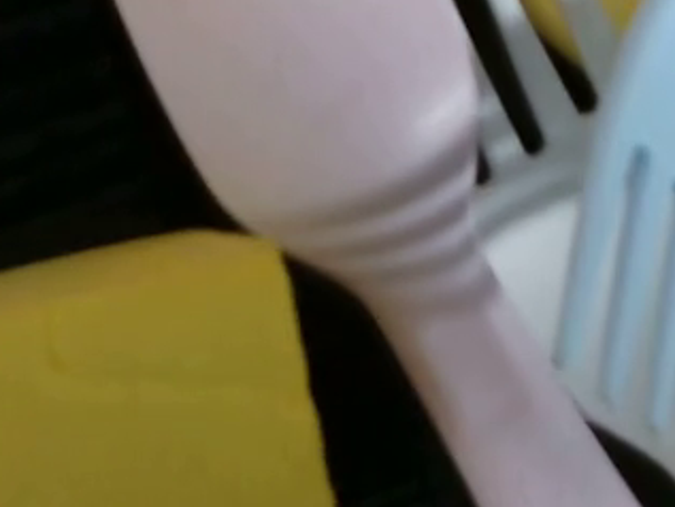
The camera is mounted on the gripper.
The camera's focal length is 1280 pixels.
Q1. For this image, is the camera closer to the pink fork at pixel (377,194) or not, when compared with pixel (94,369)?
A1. no

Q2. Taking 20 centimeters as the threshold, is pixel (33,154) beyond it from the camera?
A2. no

